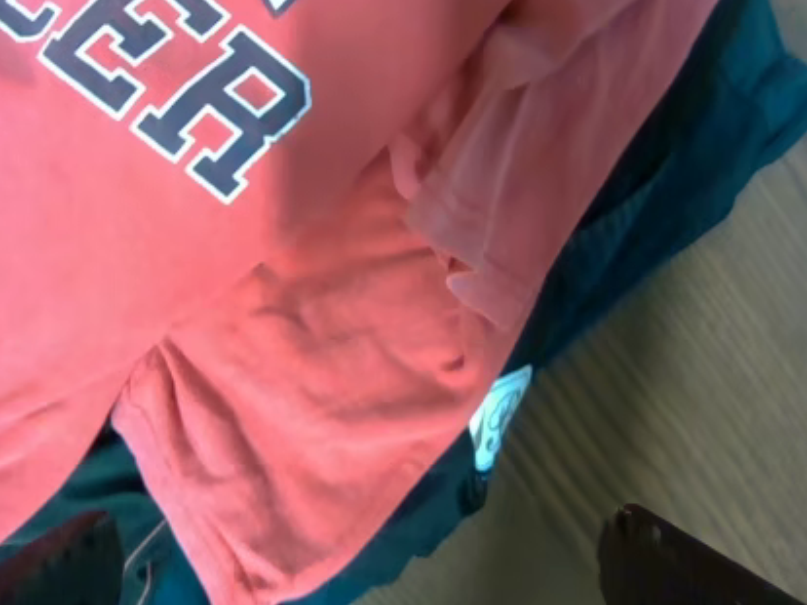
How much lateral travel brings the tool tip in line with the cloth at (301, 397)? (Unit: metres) Left: 0.021 m.
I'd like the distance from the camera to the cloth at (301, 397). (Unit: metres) Approx. 0.218 m.
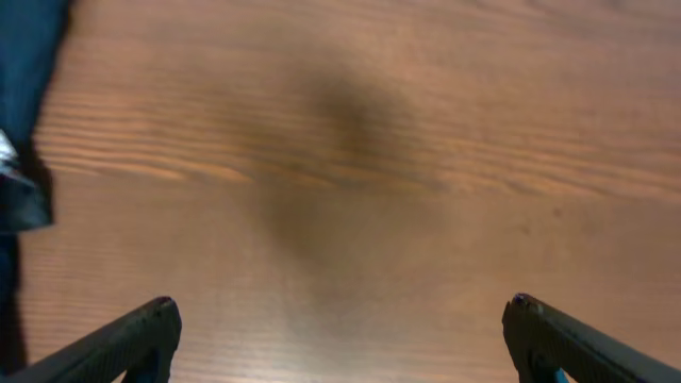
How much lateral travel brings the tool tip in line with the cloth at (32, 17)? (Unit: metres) Left: 0.297 m.
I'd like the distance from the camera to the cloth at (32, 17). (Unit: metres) Approx. 0.328 m.
